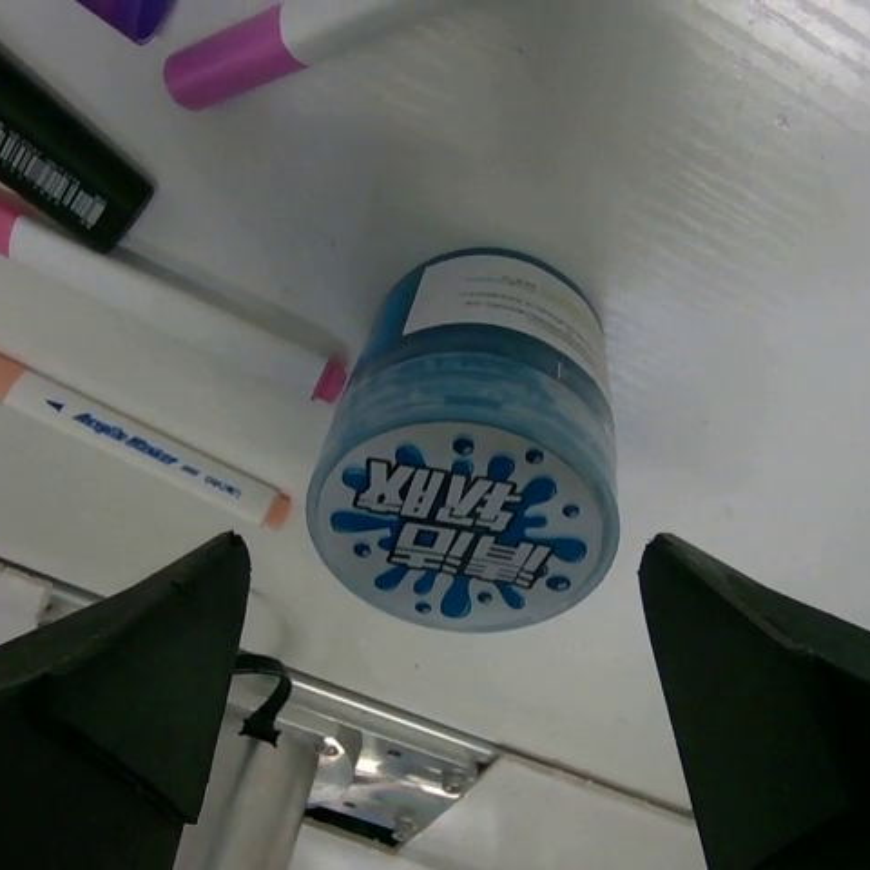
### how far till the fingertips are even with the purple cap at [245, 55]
The purple cap at [245, 55] is 7.9 centimetres ahead.

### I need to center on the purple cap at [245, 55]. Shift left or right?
Hmm, left.

